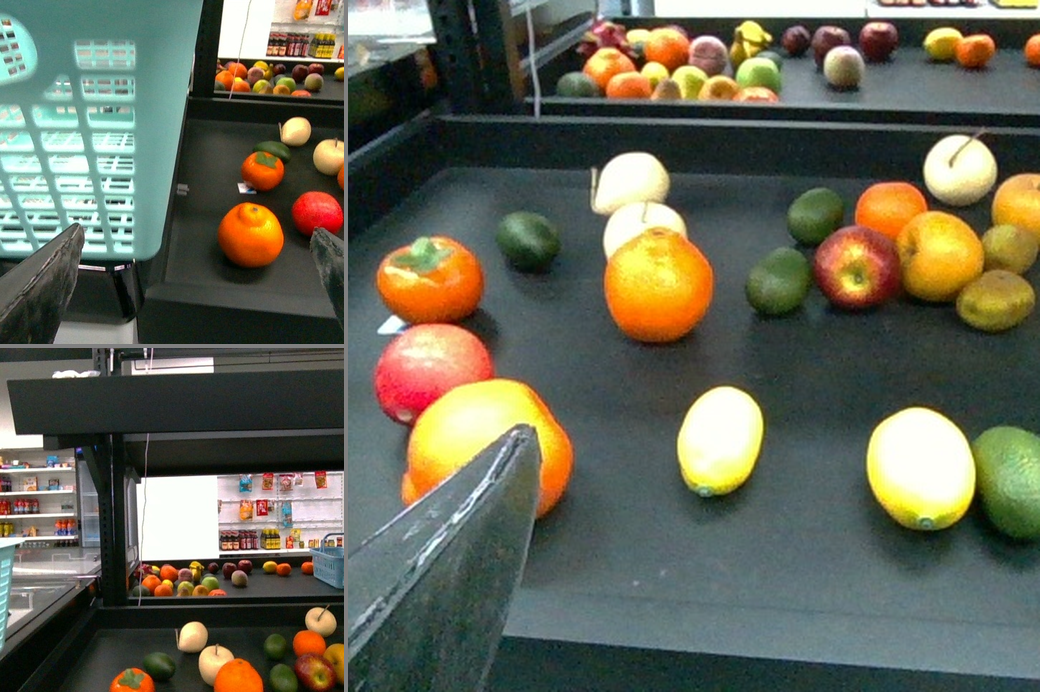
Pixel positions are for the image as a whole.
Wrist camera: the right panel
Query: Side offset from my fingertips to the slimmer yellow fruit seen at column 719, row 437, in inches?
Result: 1.4 in left
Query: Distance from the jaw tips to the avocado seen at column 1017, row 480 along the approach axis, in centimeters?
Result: 24.6 cm
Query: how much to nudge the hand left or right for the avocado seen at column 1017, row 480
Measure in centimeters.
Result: 15.5 cm right
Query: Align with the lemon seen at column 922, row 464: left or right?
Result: Right
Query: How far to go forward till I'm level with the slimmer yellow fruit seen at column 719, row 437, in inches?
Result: 11.4 in
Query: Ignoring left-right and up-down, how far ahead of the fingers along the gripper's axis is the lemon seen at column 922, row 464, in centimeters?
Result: 25.1 cm
